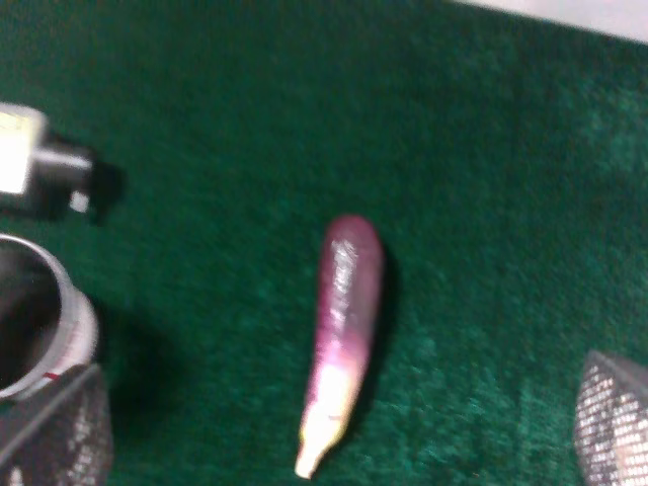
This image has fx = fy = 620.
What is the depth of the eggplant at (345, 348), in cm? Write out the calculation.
Actual span ≈ 3.7 cm
Opposite edges: (315, 345), (371, 352)
Span in pixels = √((371 − 315)² + (352 − 345)²) = 56 px
Depth = focal length × actual span / span in pixels = 620 × 3.7 / 56 = 41.0 cm
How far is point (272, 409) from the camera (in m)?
0.41
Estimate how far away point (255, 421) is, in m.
0.41
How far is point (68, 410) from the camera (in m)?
0.10
